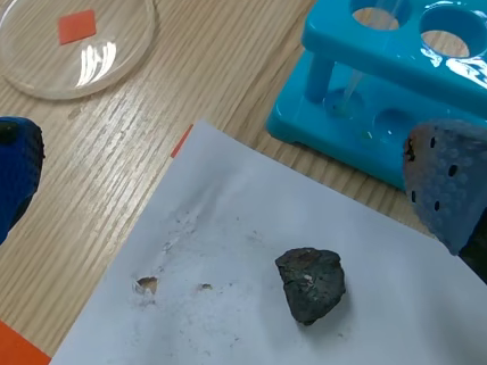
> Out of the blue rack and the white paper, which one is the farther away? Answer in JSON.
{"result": "white paper"}
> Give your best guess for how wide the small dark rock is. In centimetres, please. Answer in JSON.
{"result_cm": 2.2}
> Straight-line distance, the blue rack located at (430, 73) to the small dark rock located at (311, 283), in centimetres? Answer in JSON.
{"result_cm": 8.1}
